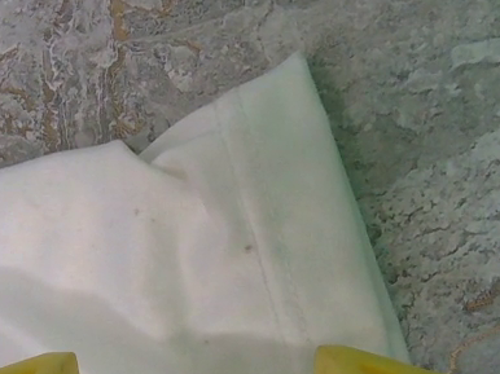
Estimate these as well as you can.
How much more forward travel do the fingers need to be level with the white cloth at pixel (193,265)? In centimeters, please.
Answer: 5 cm
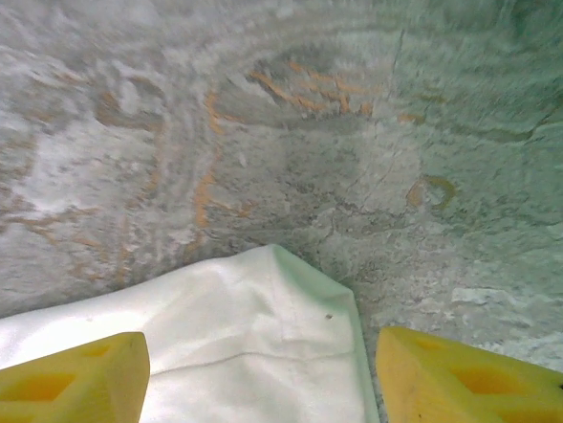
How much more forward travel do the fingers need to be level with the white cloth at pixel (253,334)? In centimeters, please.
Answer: 3 cm
